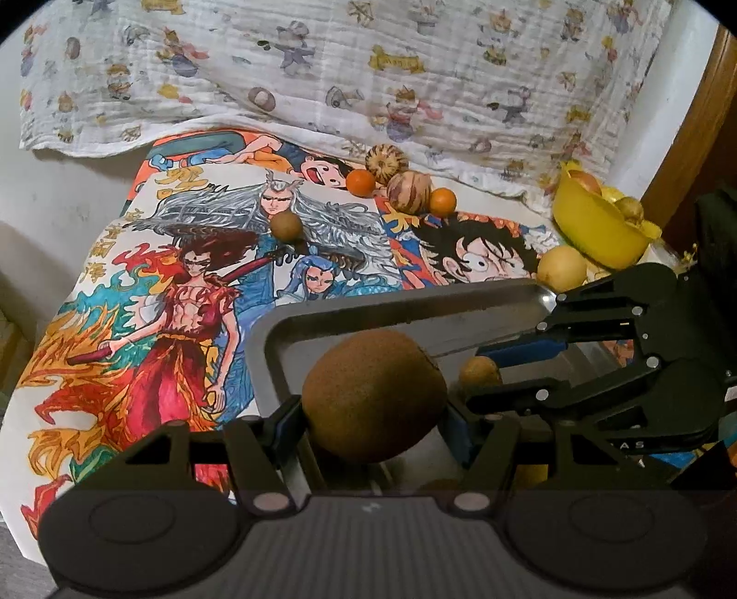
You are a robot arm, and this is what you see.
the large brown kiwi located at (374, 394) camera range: 0.128 metres.
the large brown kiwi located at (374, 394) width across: 0.059 metres.
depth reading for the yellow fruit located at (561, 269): 0.319 metres.
